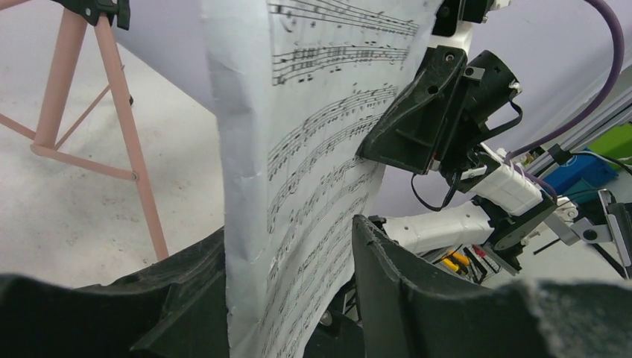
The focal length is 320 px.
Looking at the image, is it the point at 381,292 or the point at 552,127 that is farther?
the point at 552,127

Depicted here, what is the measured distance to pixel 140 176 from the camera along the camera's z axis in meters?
0.334

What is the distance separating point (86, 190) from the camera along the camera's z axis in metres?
0.422

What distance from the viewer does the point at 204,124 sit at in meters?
0.686

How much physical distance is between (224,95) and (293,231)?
0.257 ft

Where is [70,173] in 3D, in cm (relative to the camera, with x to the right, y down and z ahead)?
(-32.4, -1.3, 42.4)

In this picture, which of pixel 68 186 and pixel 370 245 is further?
pixel 68 186

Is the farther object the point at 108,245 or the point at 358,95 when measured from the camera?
the point at 108,245

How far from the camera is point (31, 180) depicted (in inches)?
15.23

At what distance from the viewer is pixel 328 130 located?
0.144 metres

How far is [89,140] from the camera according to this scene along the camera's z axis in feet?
1.570

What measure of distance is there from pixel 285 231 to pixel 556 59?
2.650 feet

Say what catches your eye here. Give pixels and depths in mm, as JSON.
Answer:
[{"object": "page", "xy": [298, 171], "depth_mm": 122}]

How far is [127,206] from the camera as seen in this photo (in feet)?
1.453

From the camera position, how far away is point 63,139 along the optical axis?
0.409 meters

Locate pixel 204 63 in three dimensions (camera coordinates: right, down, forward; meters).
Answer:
(-0.252, -0.274, 0.738)

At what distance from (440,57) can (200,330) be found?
246 mm

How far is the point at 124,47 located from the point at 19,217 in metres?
0.553
